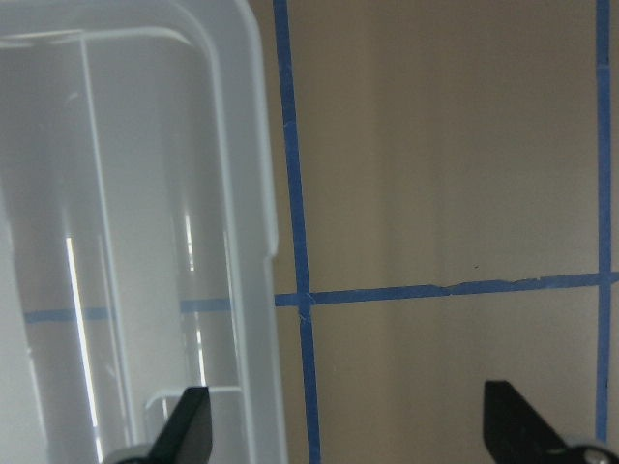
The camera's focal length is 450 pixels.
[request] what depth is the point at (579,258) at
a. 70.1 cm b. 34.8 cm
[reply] b
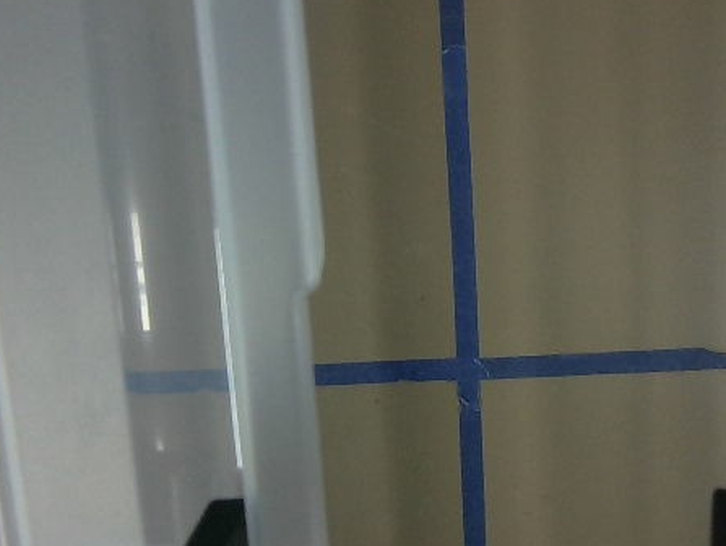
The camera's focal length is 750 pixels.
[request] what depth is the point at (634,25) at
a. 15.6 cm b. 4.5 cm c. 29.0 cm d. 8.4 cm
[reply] c
